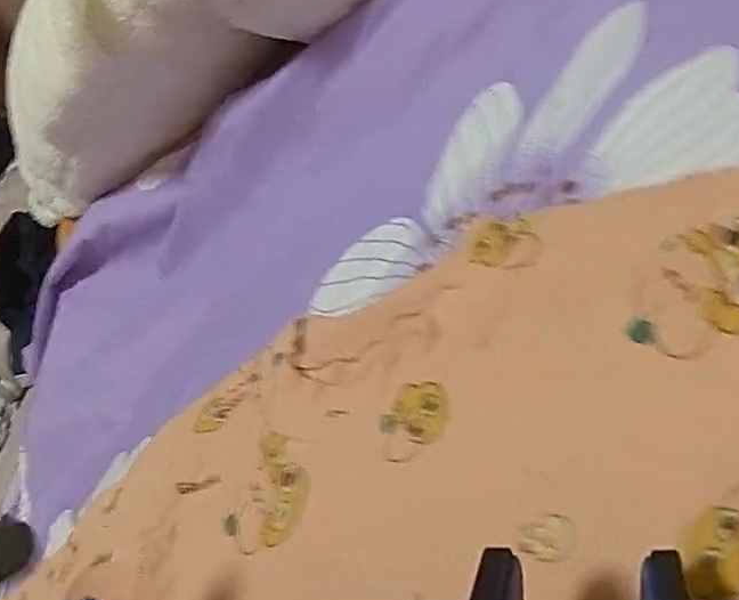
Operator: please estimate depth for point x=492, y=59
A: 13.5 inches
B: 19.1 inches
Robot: A
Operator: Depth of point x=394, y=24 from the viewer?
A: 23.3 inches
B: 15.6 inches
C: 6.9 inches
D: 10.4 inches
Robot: B
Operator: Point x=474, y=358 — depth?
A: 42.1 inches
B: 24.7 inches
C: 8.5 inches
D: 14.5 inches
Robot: C
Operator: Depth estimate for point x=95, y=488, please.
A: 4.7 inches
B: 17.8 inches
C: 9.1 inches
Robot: B
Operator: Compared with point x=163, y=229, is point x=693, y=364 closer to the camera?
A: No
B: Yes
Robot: B
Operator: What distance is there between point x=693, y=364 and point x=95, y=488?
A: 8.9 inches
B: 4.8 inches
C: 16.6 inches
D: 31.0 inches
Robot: C
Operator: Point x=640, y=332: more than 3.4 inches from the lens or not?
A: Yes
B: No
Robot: A
